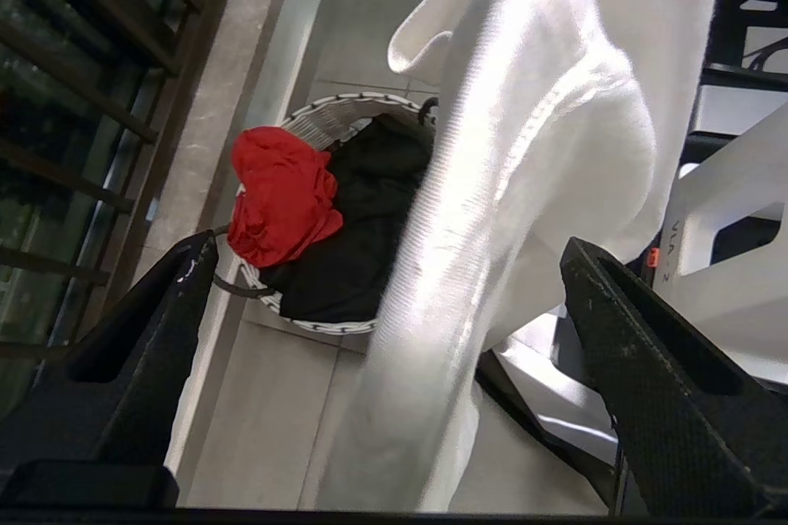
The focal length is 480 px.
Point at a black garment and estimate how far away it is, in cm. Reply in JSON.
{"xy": [329, 283], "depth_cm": 67.3}
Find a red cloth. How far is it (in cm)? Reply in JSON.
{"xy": [287, 217], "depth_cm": 65.6}
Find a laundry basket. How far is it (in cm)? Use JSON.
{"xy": [326, 122], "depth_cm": 72.1}
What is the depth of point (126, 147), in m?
0.786
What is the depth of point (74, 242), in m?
0.745
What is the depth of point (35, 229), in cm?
67.8
